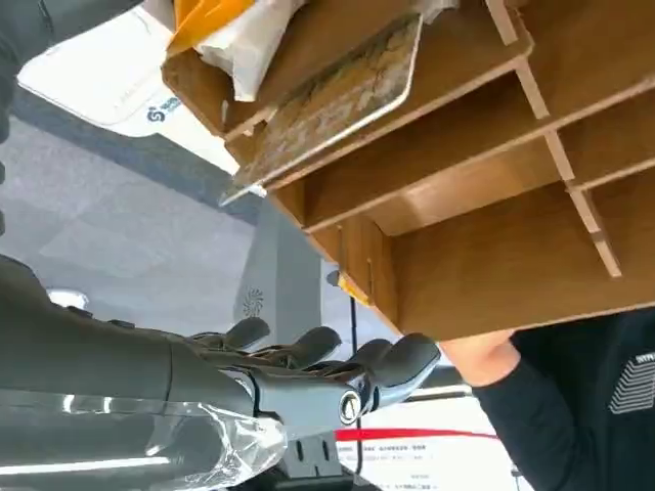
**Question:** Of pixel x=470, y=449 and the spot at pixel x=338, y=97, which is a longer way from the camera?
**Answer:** pixel x=470, y=449

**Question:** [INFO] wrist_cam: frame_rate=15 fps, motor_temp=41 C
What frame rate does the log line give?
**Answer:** 15 fps

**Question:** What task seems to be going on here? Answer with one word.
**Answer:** Handover

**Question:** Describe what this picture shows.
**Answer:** A dark robotic hand is near a brown wooden unit with several compartments, while a person in a dark long-sleeved top has a hand on the unit.

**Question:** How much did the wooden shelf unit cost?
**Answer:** The photo can't show what the shelf unit cost.

